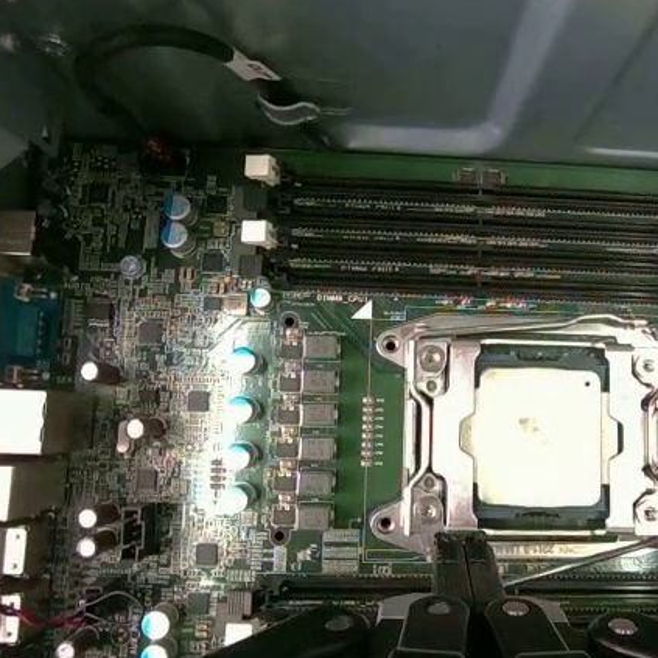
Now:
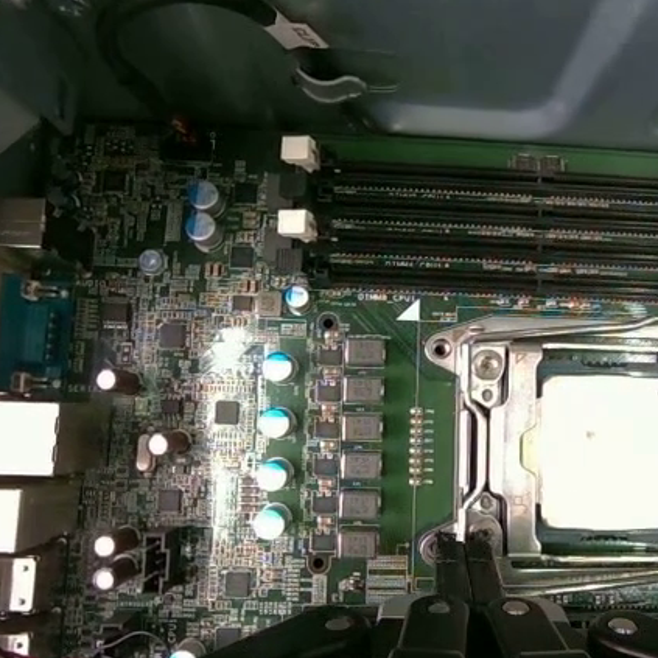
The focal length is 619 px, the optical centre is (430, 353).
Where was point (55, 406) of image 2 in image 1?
[43, 394]
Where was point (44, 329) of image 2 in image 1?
[35, 326]
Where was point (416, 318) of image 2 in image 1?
[368, 316]
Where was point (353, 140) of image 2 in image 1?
[313, 156]
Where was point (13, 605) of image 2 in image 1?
[6, 569]
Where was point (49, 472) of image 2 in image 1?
[37, 451]
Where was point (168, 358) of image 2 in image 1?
[146, 352]
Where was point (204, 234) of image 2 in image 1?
[178, 241]
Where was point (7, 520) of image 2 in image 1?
[0, 493]
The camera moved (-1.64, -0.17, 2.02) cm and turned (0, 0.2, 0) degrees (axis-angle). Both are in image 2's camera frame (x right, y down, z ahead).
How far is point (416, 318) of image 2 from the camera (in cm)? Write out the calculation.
Same point in image 1: (368, 316)
Lens distortion: small
Without the rotation = (368, 316) rotated by (0, -0.2, 0) degrees = (366, 316)
Shift in x = 366 - 416 = -50 px
Pixels from centre = 366 - 430 = -64 px
Depth = (focal length * move right - pixels from centre * move ahead) / shift = (619 * (-1.64) - (-64) * 2.02) / (-50) = (-1015.16 - (-129.28)) / (-50) = -885.88 / (-50) = 17.7 cm
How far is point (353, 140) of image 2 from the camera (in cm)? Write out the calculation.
Same point in image 1: (313, 156)
Lens distortion: small
Without the rotation = (313, 156) rotated by (0, -0.2, 0) degrees = (311, 156)
Shift in x = 311 - 353 = -42 px
Pixels from centre = 311 - 430 = -119 px
Depth = (focal length * move right - pixels from centre * move ahead) / shift = (619 * (-1.64) - (-119) * 2.02) / (-42) = (-1015.16 - (-240.38)) / (-42) = -774.78 / (-42) = 18.4 cm
